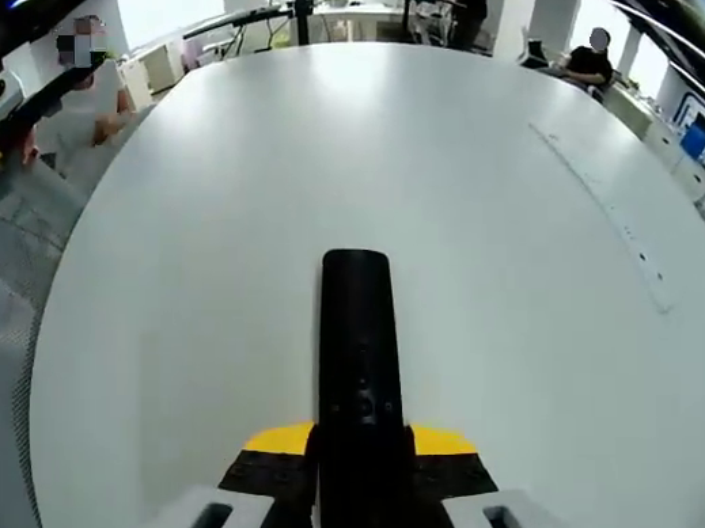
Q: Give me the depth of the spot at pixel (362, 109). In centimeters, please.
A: 29.9 centimeters
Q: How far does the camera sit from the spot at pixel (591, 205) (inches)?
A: 8.7 inches
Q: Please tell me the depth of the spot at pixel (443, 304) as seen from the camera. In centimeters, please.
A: 15.8 centimeters
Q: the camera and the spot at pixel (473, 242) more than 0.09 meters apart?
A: yes
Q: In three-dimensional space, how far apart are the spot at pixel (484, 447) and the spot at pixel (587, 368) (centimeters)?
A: 9.1 centimeters
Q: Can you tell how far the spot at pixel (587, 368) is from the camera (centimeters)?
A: 12.9 centimeters
